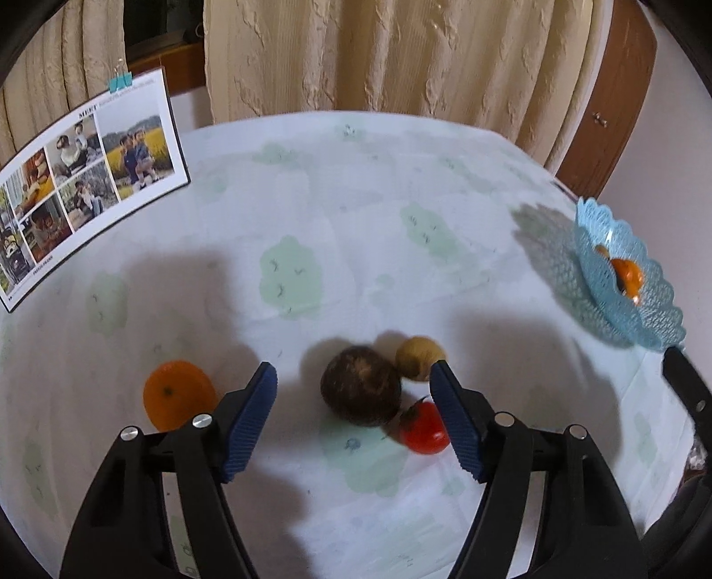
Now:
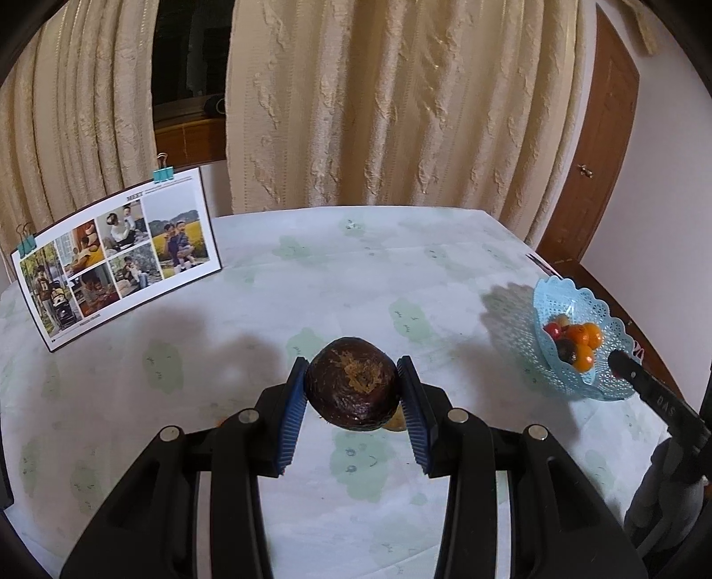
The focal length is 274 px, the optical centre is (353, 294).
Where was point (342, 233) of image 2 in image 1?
[338, 138]
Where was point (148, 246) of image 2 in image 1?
[101, 164]
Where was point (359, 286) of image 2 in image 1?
[360, 189]
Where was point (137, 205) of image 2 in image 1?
[90, 120]
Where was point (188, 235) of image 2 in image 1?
[149, 145]
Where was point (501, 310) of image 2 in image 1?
[535, 231]
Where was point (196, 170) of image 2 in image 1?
[159, 73]
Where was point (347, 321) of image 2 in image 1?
[344, 226]
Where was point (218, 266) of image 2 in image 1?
[185, 179]
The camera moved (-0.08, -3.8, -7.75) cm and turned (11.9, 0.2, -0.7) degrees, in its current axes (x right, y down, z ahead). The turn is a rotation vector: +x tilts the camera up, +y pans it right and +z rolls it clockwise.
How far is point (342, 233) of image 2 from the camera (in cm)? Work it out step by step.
Same point in image 1: (338, 138)
Lens distortion: too large to triangulate
Depth ~ 43.6 cm
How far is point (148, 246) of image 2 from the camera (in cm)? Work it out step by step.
Same point in image 1: (101, 164)
Lens distortion: too large to triangulate
Depth ~ 26.0 cm
